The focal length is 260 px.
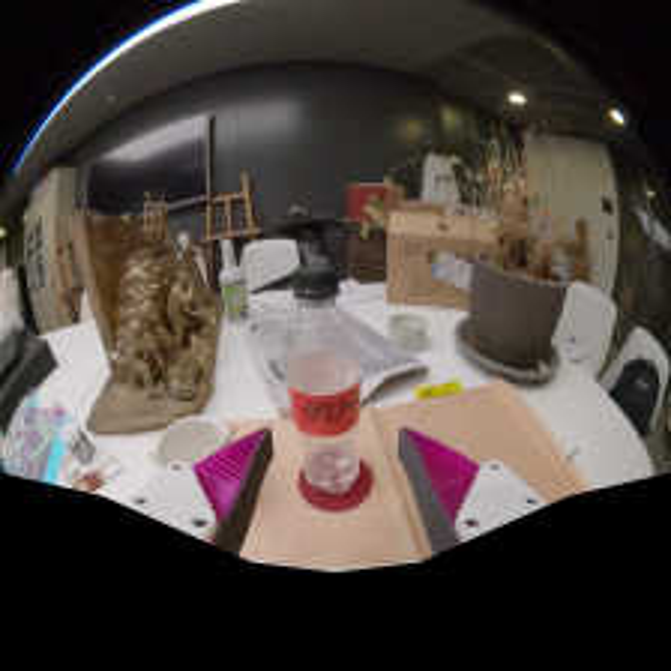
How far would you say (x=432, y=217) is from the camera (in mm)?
672

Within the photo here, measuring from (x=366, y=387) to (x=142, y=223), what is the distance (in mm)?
705

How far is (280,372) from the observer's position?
46.1 cm

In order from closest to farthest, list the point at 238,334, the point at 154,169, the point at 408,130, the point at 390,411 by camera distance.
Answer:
the point at 390,411
the point at 238,334
the point at 154,169
the point at 408,130

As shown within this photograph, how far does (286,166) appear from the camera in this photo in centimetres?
185.8

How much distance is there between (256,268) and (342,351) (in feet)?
4.841

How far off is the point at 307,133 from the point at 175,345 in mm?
2204

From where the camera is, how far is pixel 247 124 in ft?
5.190

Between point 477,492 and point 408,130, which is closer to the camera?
point 477,492

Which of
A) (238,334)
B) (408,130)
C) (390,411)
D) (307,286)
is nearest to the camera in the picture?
(307,286)

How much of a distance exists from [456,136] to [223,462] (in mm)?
3503

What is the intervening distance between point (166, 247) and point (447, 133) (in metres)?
3.175

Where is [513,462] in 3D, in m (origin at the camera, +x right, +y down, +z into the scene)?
(0.244, 0.178, 0.265)

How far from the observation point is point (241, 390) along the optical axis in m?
0.437

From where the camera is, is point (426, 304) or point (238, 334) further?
point (426, 304)

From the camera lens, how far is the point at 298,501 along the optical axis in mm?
254

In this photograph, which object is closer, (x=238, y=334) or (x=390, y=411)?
(x=390, y=411)

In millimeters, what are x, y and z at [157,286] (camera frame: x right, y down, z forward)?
(-366, -98, 433)

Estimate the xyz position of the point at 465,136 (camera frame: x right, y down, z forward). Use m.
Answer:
(1.580, -2.429, 2.178)

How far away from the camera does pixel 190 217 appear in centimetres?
185.7

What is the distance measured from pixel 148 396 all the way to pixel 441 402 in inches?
19.55

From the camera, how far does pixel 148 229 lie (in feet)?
1.373

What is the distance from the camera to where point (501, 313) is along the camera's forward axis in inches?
15.78
